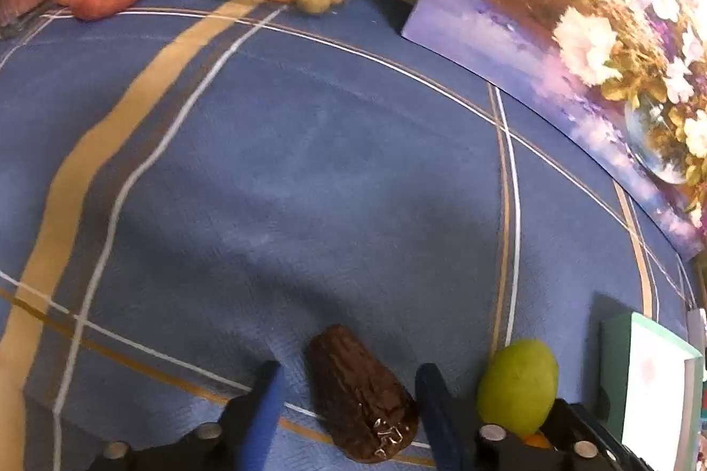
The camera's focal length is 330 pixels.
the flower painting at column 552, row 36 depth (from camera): 0.177 metres.
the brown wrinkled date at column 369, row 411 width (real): 0.029 metres.
